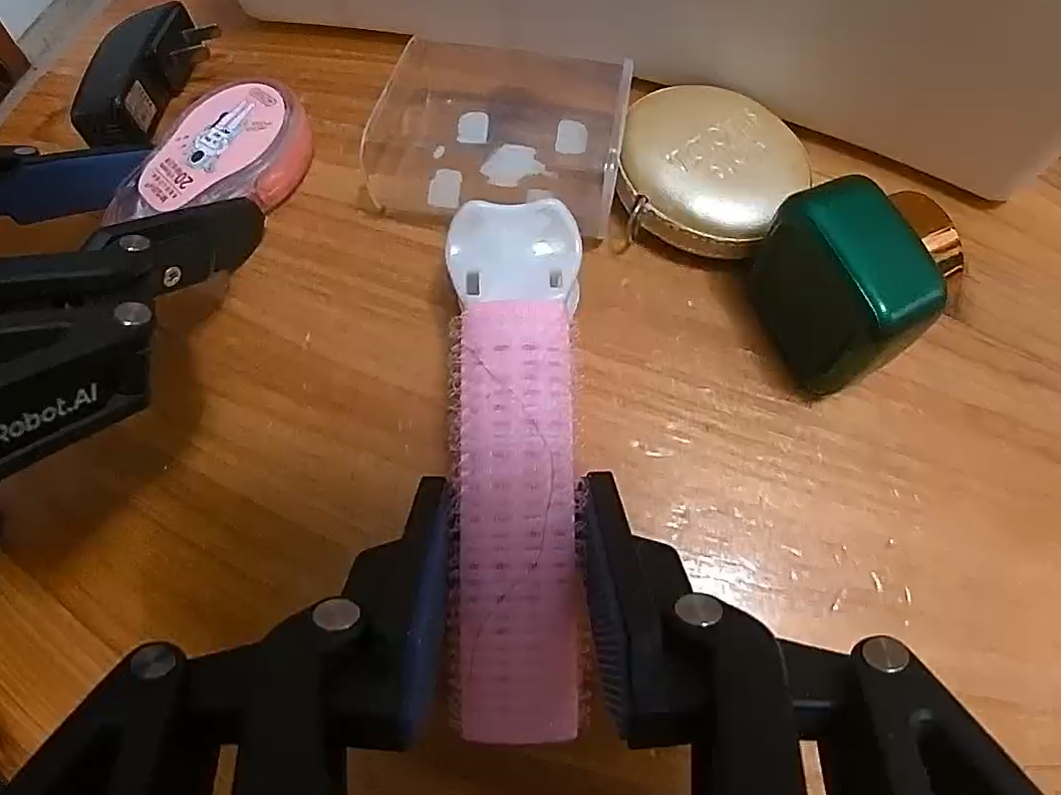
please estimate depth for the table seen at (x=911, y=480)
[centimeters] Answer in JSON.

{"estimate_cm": 11.4}

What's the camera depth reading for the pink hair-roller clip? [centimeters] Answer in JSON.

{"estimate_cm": 11.1}

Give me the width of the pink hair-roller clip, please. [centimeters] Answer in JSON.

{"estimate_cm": 2.3}

